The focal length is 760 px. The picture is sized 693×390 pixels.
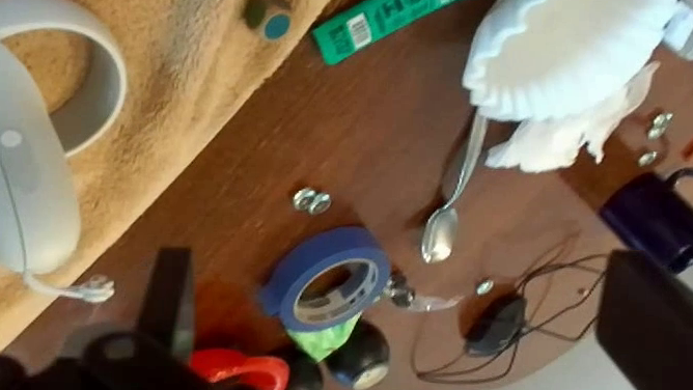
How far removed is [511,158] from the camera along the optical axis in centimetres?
60.4

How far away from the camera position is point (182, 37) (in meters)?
0.382

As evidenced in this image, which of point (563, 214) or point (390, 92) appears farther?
point (563, 214)

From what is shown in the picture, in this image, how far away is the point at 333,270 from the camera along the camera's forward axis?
0.649m

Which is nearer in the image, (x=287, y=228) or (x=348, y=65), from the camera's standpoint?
(x=348, y=65)

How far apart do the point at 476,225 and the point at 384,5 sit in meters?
0.339

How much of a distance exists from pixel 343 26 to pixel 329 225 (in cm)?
21.0

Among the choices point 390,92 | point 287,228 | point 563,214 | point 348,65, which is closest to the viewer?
point 348,65

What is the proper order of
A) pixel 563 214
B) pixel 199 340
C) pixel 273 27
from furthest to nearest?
pixel 563 214, pixel 199 340, pixel 273 27

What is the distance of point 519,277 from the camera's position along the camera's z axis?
87.3 cm

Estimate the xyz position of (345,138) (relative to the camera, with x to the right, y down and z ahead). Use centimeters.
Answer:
(-0.1, -3.9, 52.5)

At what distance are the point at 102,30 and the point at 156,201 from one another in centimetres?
15.9

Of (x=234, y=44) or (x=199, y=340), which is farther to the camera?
(x=199, y=340)

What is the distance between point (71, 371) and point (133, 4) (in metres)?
0.275

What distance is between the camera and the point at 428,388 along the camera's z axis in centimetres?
101.8

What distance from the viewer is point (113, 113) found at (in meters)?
0.367

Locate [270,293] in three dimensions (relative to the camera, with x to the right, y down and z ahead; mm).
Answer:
(-63, 80, 619)

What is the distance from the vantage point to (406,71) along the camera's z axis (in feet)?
1.653

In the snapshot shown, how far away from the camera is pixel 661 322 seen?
0.478 feet

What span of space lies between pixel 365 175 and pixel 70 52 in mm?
272

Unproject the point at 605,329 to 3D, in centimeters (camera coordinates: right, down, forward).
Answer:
(5.4, 2.8, 16.8)

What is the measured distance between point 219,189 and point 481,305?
1.538ft

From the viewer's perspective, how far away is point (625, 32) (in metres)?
0.502
